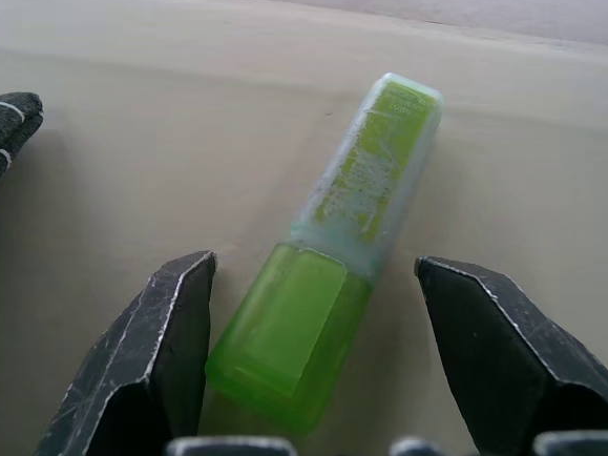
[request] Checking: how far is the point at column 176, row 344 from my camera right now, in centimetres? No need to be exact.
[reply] 7 cm
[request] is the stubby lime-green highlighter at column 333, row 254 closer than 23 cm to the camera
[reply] yes
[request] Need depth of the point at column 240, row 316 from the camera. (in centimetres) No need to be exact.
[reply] 9 cm
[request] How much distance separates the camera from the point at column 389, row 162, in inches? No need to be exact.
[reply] 4 in
